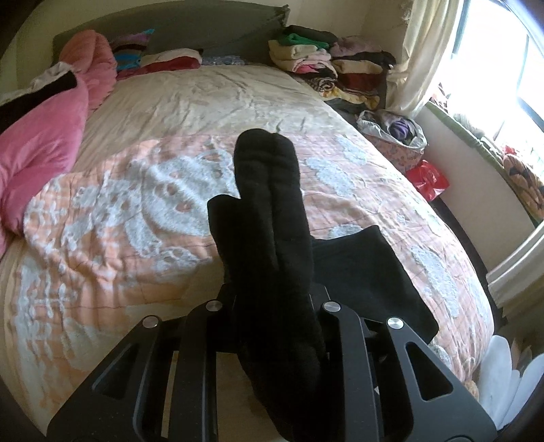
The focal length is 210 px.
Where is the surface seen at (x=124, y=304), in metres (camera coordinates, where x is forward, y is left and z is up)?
(0.198, 0.183, -0.109)

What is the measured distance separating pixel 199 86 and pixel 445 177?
1.773 metres

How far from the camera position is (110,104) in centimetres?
60.4

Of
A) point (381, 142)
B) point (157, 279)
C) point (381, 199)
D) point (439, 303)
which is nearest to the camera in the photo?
point (157, 279)

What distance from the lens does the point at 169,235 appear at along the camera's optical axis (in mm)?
278

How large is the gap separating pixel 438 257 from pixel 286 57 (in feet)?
5.019

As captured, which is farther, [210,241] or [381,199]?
[381,199]

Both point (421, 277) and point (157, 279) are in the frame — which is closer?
point (157, 279)

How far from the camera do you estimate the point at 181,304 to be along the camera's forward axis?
0.721 ft

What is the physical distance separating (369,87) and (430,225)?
4.945 ft

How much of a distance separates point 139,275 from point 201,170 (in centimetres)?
23.2

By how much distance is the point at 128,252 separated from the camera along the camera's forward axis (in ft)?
0.799

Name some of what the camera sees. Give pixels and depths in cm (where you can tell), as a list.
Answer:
- cloth (367, 272): 28.1 cm
- full bag (394, 133): 119.4 cm
- small black garment (268, 217)
- pink duvet (40, 143)

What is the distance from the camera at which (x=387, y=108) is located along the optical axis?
53.14 inches

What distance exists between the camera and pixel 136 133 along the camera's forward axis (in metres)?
0.463

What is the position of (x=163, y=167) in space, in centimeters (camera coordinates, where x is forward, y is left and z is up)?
(37.2, 21.7, 10.0)

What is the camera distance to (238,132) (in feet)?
1.729

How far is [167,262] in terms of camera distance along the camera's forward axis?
0.250 m
